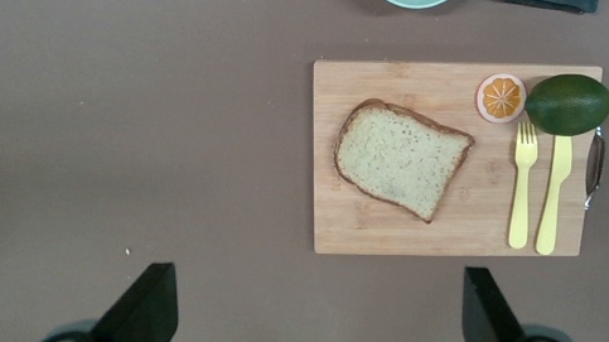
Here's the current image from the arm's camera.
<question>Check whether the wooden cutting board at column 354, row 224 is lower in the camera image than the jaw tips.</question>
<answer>no</answer>
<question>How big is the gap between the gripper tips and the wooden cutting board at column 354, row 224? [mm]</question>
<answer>442 millimetres</answer>
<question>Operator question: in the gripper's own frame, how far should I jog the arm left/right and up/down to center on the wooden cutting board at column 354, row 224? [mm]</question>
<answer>right by 13 millimetres, then down by 140 millimetres</answer>
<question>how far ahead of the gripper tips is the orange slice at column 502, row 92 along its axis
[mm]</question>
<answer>394 millimetres</answer>
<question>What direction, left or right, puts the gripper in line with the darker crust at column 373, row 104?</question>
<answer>right</answer>
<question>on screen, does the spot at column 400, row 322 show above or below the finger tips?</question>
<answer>below</answer>
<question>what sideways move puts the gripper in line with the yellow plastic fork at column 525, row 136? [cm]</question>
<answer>right by 20.9 centimetres</answer>
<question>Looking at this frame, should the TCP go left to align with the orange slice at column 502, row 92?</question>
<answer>no</answer>
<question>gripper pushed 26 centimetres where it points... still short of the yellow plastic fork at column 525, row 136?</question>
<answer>yes</answer>
